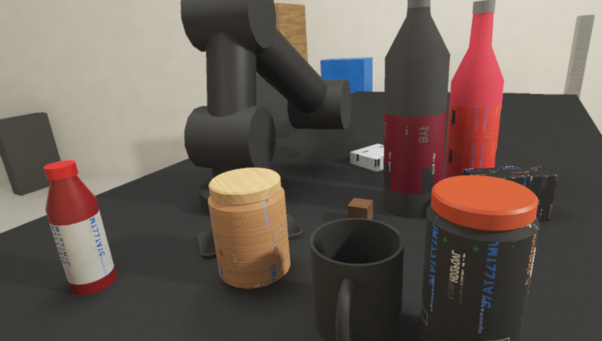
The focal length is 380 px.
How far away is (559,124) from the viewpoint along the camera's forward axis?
102.2cm

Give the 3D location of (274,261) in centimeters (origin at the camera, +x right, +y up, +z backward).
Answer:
(-3.0, -10.3, -42.3)

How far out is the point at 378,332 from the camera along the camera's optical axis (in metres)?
0.330

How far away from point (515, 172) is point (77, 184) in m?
0.560

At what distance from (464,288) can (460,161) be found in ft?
1.248

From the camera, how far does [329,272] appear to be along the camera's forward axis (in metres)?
0.318

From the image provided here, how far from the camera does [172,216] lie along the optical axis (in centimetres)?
62.5

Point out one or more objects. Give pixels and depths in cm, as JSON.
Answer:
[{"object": "cube", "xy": [360, 209], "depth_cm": 54.5}, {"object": "bottle", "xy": [78, 230], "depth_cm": 41.4}]

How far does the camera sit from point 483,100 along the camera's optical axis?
1.844 ft

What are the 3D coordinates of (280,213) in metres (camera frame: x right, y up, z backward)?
(-0.023, -0.048, -0.416)

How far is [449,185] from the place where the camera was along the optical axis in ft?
0.946

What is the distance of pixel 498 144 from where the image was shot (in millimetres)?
887

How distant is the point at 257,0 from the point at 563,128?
0.877 metres

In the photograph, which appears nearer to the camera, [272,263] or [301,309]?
[301,309]

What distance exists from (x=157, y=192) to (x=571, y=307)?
663mm

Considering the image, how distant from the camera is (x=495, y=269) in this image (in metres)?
0.253

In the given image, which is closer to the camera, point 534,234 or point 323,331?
point 534,234

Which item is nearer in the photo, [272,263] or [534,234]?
[534,234]
